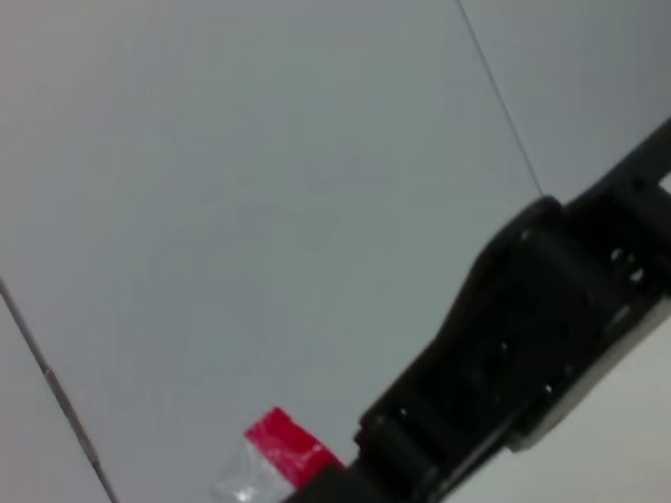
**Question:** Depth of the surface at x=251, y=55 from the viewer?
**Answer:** Approximately 51 centimetres.

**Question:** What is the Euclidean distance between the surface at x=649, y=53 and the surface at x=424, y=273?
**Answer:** Approximately 38 centimetres.

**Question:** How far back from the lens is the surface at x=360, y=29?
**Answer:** Approximately 58 centimetres.

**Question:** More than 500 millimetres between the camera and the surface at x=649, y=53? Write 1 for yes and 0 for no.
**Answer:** 1

